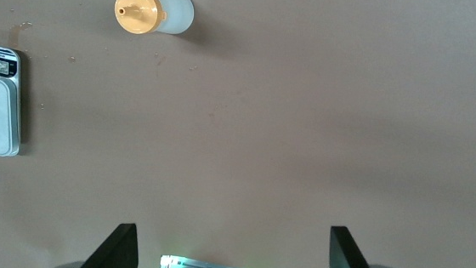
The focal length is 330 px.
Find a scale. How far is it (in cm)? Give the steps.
Pixel: (2, 60)
Edge pixels: (2, 48), (2, 156)
Size in pixels = 156 - 48 = 108 px
Real size ≈ 19.5 cm
Depth = focal length · real size / size in pixels = 330 · 19.5 / 108 = 59.6 cm
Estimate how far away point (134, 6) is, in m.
0.388
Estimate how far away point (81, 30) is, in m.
0.562
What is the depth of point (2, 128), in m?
0.581
